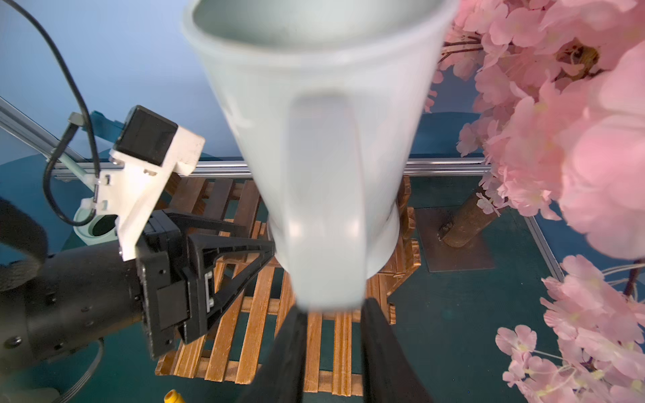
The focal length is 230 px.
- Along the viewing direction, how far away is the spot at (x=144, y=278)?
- Approximately 13.5 cm
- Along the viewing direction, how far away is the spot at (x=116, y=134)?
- Approximately 15.4 cm
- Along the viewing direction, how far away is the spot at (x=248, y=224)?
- Approximately 27.2 cm
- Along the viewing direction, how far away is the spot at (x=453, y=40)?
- Approximately 25.9 cm
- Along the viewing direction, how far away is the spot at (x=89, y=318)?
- Approximately 13.3 cm
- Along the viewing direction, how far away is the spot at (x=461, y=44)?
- Approximately 26.2 cm
